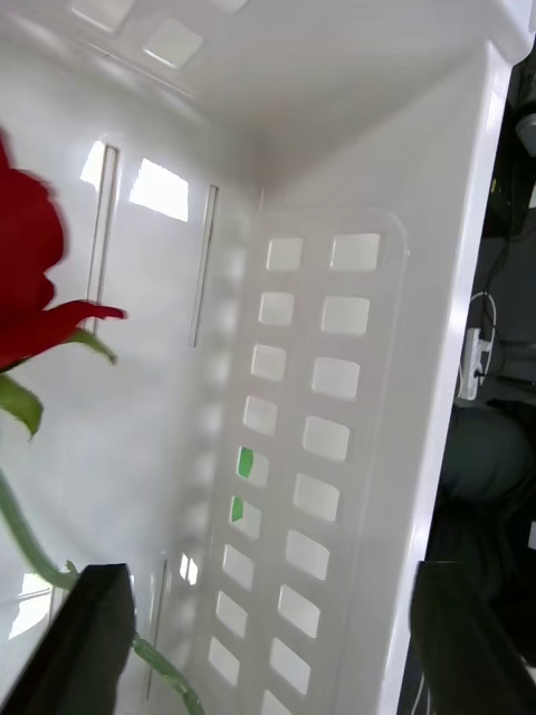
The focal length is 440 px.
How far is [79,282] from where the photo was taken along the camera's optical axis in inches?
6.57

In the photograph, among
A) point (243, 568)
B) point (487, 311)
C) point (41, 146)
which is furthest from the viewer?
point (487, 311)

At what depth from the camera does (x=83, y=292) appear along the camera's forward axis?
168 millimetres

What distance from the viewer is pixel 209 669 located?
22.2 cm

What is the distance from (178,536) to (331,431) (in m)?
0.096

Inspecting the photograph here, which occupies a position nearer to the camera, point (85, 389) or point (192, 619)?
point (85, 389)

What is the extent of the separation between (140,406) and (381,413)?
0.331 feet

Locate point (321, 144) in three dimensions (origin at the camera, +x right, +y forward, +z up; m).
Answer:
(0.025, 0.185, 0.091)

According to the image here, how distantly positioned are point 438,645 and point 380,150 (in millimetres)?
160

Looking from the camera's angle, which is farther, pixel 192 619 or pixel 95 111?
pixel 192 619

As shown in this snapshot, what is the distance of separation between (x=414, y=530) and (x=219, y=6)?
182 mm

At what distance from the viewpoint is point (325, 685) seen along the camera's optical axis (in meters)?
0.174

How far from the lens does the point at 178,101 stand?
17.7 cm

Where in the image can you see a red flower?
[24,279]

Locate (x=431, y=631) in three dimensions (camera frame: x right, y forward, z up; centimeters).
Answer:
(3.8, 9.8, -6.2)

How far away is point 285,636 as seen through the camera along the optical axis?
0.621 ft

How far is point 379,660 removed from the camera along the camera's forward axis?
0.158 metres

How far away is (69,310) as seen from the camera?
15.7cm
